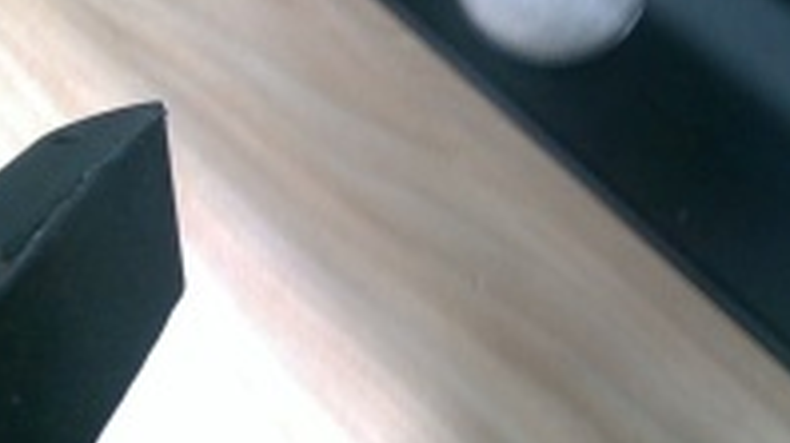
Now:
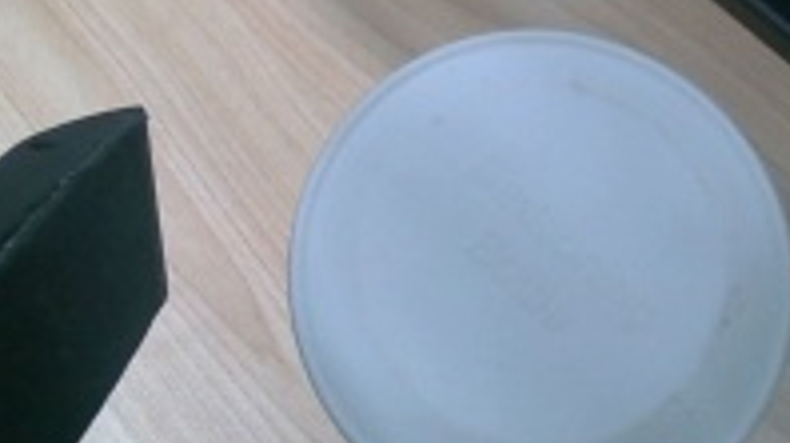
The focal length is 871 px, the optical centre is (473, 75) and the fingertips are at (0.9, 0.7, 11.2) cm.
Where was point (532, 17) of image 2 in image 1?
[465, 248]
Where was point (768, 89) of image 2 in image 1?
[677, 316]
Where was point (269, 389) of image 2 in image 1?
out of view
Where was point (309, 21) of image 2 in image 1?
[260, 257]
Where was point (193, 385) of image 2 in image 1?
out of view
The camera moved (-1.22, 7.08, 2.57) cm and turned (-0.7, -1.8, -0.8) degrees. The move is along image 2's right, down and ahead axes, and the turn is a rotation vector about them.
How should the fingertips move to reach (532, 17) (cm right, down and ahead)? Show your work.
Match in image 1: (465, 248)
Lens distortion: small
Without the rotation = (465, 248) rotated by (0.7, 1.8, 0.8) degrees = (490, 237)
Parallax in y = 237 - 17 = 220 px
Pixels from centre = 237 - 75 = 162 px
Depth = (focal length * move down - pixels from centre * move ahead) / parallax = (871 * 7.08 - 162 * 2.57) / 220 = (6166.68 - 416.34) / 220 = 5750.34 / 220 = 26.1 cm
Right of the camera = (x - centre x) * depth / focal length = (532 - 473) * 26.1 / 871 = 1.8 cm
Down from the camera = (y - centre y) * depth / focal length = (17 - 75) * 26.1 / 871 = -1.7 cm
From the fingertips = (right, down, depth) - fingertips = (1.8, -1.7, 26.1) - (0.9, 0.7, 11.2) = (0.9, -2.4, 14.9) cm
Would closing now pinch that exact spot? no
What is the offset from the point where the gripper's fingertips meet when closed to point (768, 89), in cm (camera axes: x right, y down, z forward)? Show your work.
Match in image 1: (677, 316)
Lens distortion: small
Without the rotation = (677, 316) rotated by (0.7, 1.8, 0.8) degrees = (702, 309)
Parallax in y = 309 - 89 = 220 px
Pixels from centre = 309 - 75 = 234 px
Depth = (focal length * move down - pixels from centre * move ahead) / parallax = (871 * 7.08 - 234 * 2.57) / 220 = (6166.68 - 601.38) / 220 = 5565.3 / 220 = 25.3 cm
Right of the camera = (x - centre x) * depth / focal length = (768 - 473) * 25.3 / 871 = 8.6 cm
Down from the camera = (y - centre y) * depth / focal length = (89 - 75) * 25.3 / 871 = 0.4 cm
From the fingertips = (right, down, depth) - fingertips = (8.6, 0.4, 25.3) - (0.9, 0.7, 11.2) = (7.7, -0.3, 14.1) cm
Would closing now pinch that exact spot? no
